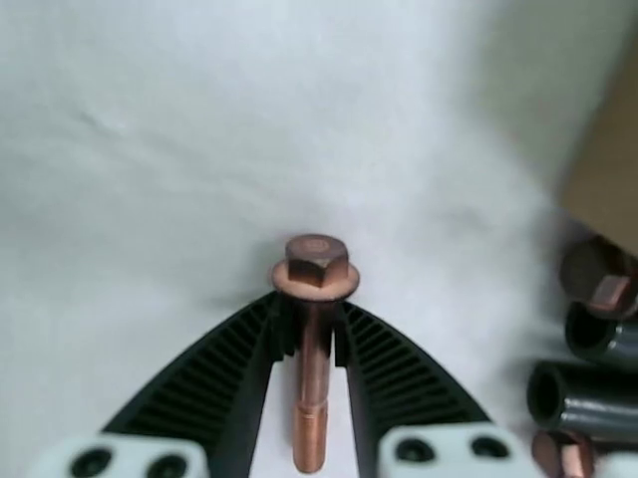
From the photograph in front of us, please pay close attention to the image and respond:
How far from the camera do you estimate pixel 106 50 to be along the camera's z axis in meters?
0.10

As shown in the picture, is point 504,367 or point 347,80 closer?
point 347,80

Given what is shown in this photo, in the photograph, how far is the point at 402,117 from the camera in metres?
0.10

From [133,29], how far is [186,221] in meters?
0.04

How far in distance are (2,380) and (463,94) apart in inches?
5.62

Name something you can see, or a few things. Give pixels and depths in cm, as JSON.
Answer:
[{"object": "bolt", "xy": [315, 274], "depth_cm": 10.6}]

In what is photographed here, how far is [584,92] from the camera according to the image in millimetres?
98

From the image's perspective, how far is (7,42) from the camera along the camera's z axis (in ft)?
0.31

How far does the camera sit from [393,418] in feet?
0.28

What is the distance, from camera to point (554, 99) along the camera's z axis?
3.89 inches

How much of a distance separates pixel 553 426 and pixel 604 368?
0.02 metres

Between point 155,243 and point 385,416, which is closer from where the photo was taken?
point 385,416

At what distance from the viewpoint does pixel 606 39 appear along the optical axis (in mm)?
94

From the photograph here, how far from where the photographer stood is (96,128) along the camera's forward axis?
0.10 m

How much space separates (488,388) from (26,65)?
5.50 inches

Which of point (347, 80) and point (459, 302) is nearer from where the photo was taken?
point (347, 80)

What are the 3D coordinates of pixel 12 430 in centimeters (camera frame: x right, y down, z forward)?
(-9.1, 5.7, 13.3)

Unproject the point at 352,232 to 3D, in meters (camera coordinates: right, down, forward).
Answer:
(0.008, -0.002, 0.110)
